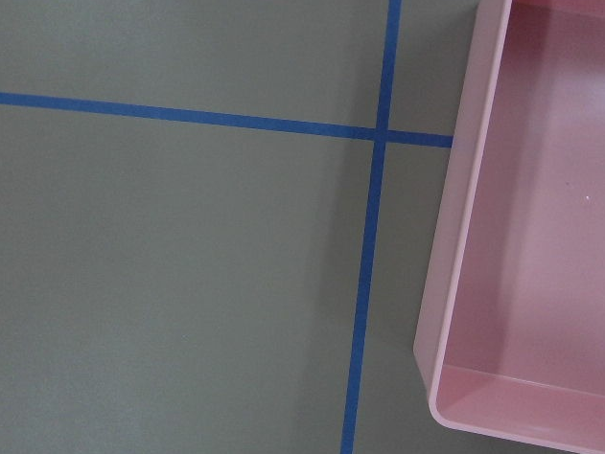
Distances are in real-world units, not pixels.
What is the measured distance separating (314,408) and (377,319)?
0.09 meters

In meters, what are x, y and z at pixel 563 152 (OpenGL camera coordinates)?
(0.209, 0.060, -0.356)

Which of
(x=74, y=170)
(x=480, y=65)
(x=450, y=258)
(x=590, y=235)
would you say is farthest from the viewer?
(x=74, y=170)

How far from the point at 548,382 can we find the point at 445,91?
0.25m

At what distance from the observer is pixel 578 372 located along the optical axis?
356 millimetres

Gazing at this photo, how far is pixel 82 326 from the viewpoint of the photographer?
1.245 ft

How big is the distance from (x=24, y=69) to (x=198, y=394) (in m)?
0.32

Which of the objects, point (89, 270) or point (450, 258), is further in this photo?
point (89, 270)

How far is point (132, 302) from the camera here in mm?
377

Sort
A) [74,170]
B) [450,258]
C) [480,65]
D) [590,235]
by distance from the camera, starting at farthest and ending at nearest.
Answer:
[74,170] > [590,235] > [480,65] > [450,258]

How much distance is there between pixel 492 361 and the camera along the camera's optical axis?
1.183 ft

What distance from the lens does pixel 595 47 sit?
35.4 centimetres

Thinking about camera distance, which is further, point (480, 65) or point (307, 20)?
point (307, 20)

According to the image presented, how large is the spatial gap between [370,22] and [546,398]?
1.068ft

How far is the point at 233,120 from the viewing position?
37.2 centimetres

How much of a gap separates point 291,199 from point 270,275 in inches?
2.58

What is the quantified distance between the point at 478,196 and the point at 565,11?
16.3 cm

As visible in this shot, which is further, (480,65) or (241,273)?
(241,273)

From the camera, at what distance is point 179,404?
375 mm

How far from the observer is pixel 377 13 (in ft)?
1.20

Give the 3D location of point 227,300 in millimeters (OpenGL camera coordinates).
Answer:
(-62, -61, -373)

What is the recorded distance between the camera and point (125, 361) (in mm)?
378

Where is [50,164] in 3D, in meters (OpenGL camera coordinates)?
(-0.215, 0.054, -0.381)
